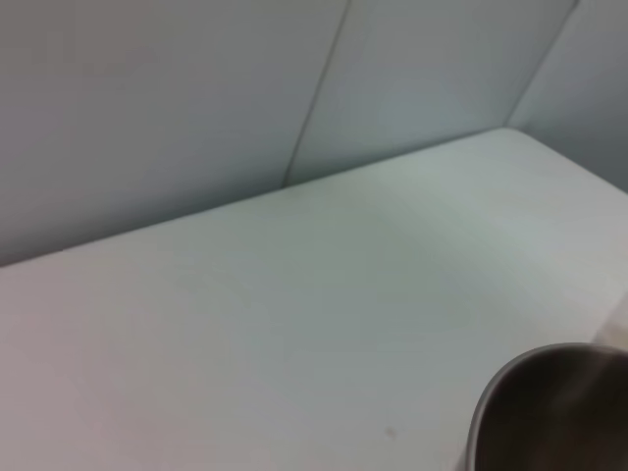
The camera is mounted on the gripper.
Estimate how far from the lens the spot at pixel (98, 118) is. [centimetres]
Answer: 32.5 cm
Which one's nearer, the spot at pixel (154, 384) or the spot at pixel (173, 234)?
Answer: The spot at pixel (154, 384)
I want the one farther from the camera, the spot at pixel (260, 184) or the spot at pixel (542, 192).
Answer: The spot at pixel (542, 192)
